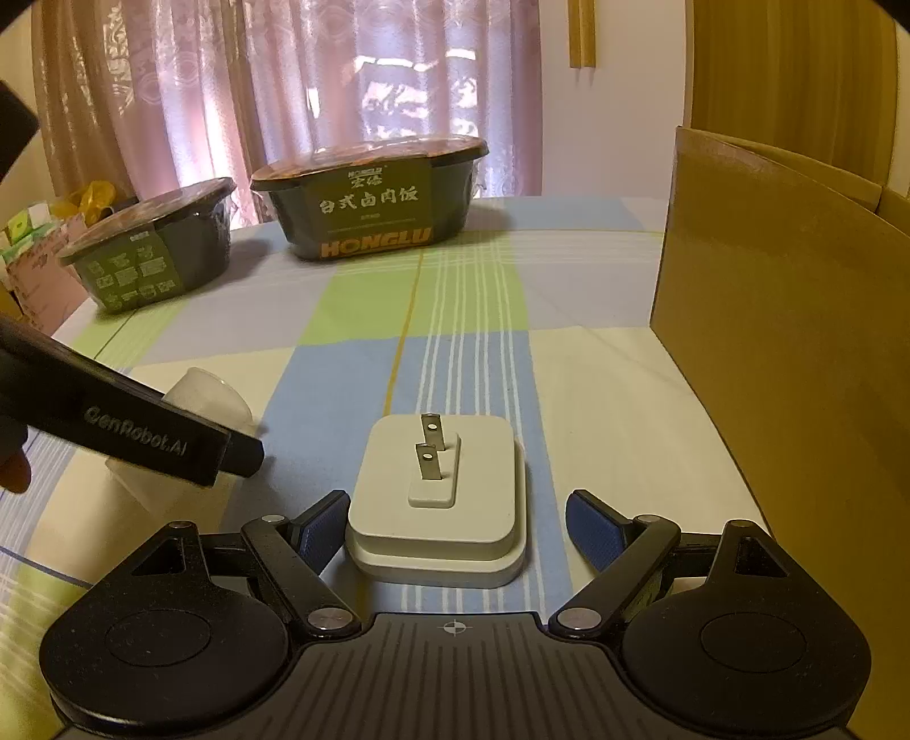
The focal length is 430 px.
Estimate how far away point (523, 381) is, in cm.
22.2
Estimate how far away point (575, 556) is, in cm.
14.6
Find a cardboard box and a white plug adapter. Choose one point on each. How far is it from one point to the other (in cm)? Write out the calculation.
Cardboard box: pixel (782, 314), depth ~ 12.4 cm
White plug adapter: pixel (437, 507), depth ~ 12.5 cm
Gap in the image plane ~ 14.4 cm
Depth gap = 12.5 - 12.4 = 0.1 cm
Straight-line distance = sqrt(gap in the image plane**2 + depth gap**2) = sqrt(14.4**2 + 0.1**2) = 14.4 cm
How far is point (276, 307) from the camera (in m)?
0.301
